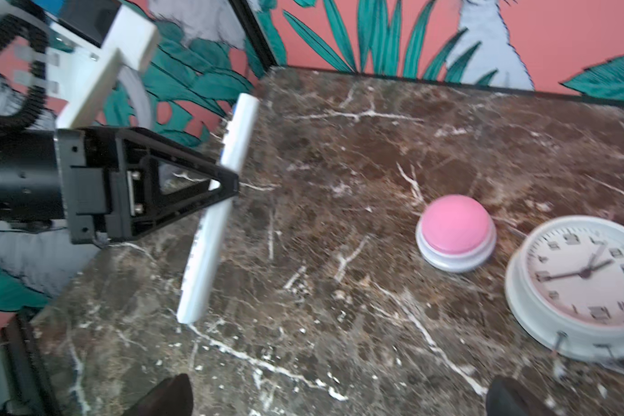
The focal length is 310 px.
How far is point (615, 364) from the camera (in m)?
0.26
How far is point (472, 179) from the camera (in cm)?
39.9
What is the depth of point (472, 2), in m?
0.44
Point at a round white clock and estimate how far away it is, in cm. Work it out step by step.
Location: (587, 282)
Opposite edges: (556, 348), (620, 225)
Apparent span = √((620 − 556)² + (348 − 225)²) = 139 px
Actual span ≈ 11.3 cm
Depth = focal length × actual span / apparent span = 310 × 11.3 / 139 = 25.2 cm
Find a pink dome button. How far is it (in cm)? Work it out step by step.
Location: (456, 230)
Opposite edges: (428, 261), (483, 207)
Apparent span = √((483 − 428)² + (261 − 207)²) = 77 px
Actual span ≈ 8.2 cm
Depth = focal length × actual span / apparent span = 310 × 8.2 / 77 = 33.0 cm
